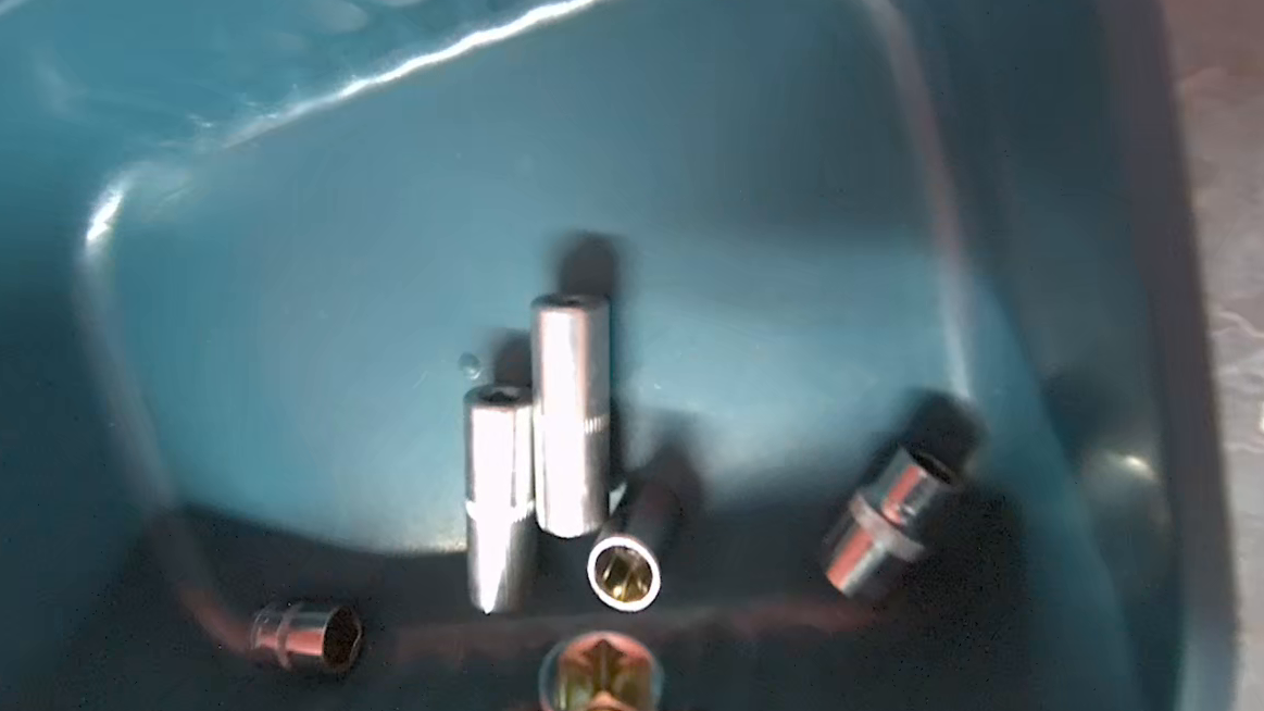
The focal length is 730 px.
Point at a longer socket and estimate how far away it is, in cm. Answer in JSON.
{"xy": [571, 319], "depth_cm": 15.1}
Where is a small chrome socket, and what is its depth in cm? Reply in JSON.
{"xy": [636, 532], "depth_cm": 15.2}
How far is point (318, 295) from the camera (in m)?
0.185
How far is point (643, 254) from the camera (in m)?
0.159
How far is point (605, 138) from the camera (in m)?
0.156
